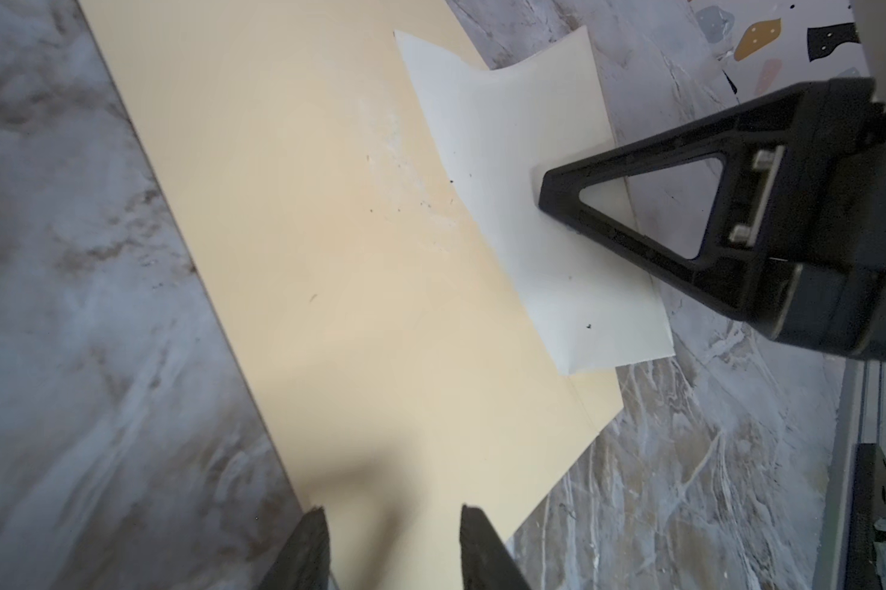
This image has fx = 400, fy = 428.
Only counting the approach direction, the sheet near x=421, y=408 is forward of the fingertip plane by 0.034 m.
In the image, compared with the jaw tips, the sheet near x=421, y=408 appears higher.
